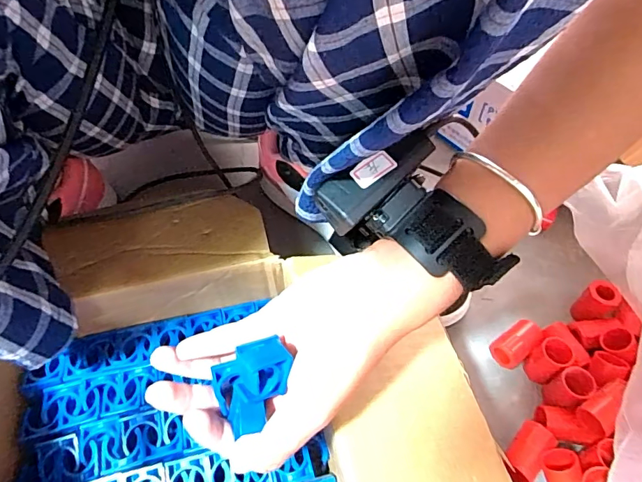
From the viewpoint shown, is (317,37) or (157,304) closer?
(317,37)

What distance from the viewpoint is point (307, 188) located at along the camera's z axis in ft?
0.862

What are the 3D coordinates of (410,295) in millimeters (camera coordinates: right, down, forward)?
(44, 26, 222)

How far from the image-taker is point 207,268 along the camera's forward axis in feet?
1.031

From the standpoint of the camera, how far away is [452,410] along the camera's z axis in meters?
0.279

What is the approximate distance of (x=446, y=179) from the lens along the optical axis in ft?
0.802

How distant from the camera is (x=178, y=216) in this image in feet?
1.163

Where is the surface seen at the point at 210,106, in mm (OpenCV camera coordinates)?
(-80, -97, 328)

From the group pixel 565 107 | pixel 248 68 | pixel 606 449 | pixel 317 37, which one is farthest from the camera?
pixel 606 449

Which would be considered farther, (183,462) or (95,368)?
(95,368)

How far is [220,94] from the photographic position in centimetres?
30.2

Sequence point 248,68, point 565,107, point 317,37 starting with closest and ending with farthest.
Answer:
point 317,37
point 565,107
point 248,68

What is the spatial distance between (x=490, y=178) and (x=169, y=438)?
25.2cm

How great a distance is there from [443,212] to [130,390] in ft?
0.793

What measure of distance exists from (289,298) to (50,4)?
185 millimetres

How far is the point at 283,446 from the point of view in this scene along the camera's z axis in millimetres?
212

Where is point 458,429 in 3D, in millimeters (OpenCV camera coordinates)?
(82, 113, 272)

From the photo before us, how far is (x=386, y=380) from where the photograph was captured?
0.273 m

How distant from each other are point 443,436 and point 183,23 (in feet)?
0.905

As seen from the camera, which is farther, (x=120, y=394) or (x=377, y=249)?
(x=120, y=394)

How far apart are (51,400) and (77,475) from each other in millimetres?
56

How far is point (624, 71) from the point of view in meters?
0.202

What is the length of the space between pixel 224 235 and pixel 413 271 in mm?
163
